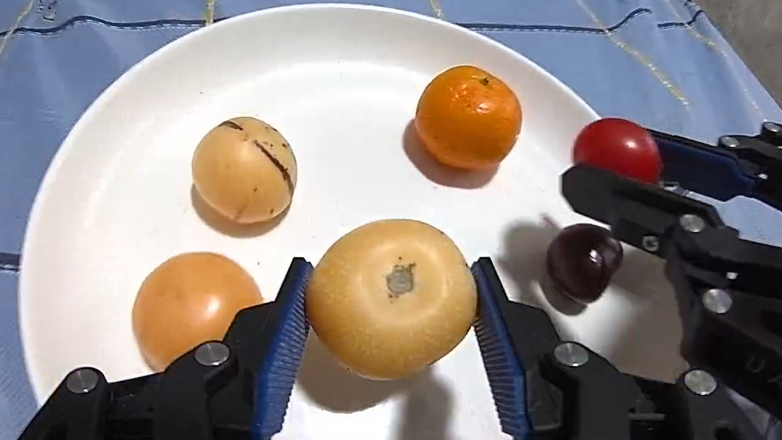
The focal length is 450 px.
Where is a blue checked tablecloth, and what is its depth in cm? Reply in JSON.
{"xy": [35, 59], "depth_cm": 20.6}
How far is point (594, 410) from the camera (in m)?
0.060
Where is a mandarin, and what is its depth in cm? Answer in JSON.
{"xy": [467, 116], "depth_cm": 18.0}
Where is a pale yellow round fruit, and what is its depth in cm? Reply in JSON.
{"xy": [393, 306], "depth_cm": 9.9}
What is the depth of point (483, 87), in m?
0.183
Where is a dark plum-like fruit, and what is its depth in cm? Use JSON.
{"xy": [584, 263], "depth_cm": 15.8}
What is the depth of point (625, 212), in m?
0.118
